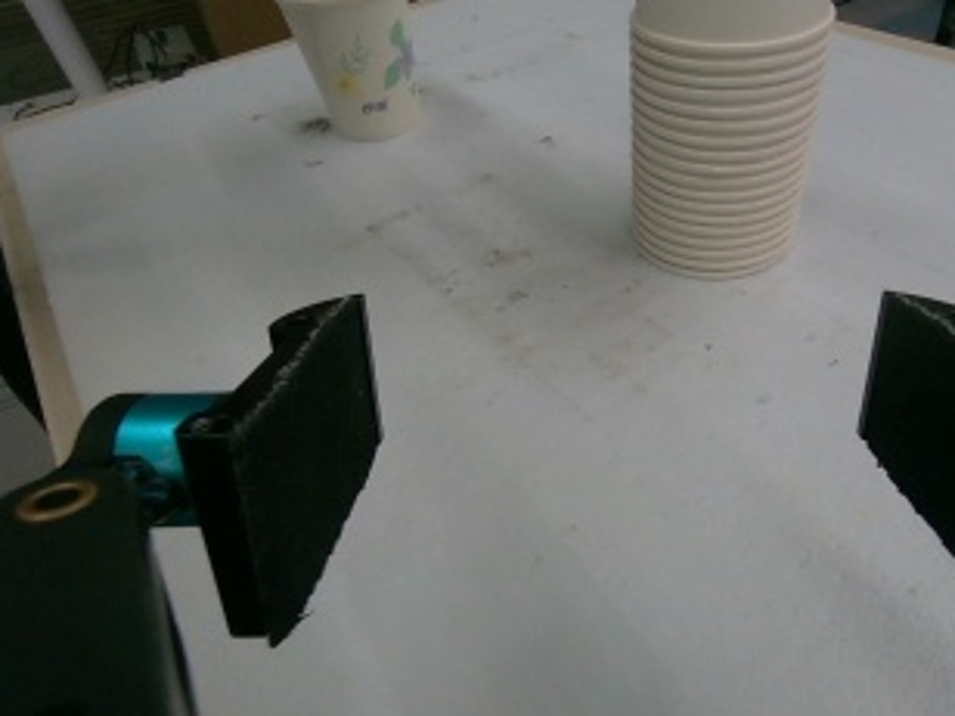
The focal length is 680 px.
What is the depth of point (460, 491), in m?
0.21
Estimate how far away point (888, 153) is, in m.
0.35
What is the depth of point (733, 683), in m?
0.17
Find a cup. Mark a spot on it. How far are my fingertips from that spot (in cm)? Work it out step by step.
Where the fingertips would meet: pixel (620, 410), depth ≈ 11.2 cm
Cup: pixel (351, 32), depth ≈ 36.1 cm
Ahead = object depth − fingertip depth = 36.1 − 11.2 = 24.9 cm
Right of the fingertips ≈ -12.4 cm
Down from the fingertips ≈ -18.9 cm
Straight-line distance = √(ahead² + right² + down²) = √(24.9² + (-12.4)² + (-18.9)²) = 33.6 cm
